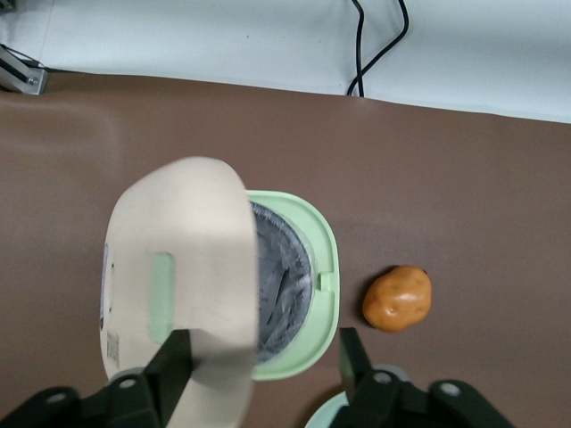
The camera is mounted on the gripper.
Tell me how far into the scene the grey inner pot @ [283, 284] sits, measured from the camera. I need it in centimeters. Roughly 28 centimeters.
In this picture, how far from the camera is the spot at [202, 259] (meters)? It's 0.15 meters away.
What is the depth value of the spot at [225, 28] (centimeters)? It's 52 centimeters away.
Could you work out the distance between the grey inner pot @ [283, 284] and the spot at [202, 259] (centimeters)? The distance is about 14 centimeters.
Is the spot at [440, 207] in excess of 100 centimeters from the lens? No.
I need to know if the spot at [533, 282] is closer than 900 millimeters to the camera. Yes.
